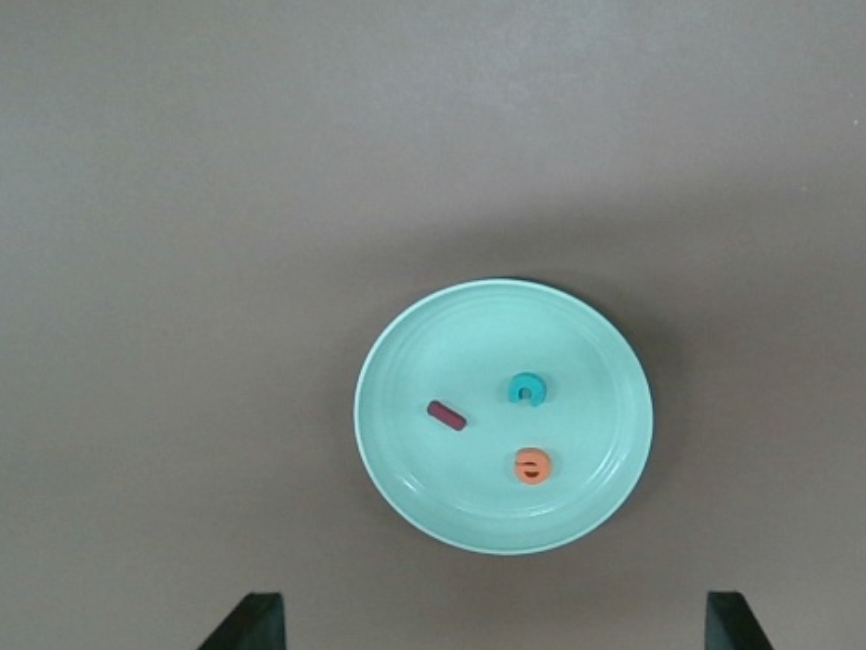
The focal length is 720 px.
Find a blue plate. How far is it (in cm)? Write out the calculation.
Location: (456, 348)
Endpoints: (355, 416), (651, 416)
Span in the image = 651 - 355 = 296 px
True span ≈ 19.7 cm
Distance = focal length * true span / span in the image = 720 * 19.7 / 296 = 47.9 cm
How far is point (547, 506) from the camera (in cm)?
51.0
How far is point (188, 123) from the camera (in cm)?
45.0
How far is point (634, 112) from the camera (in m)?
0.444
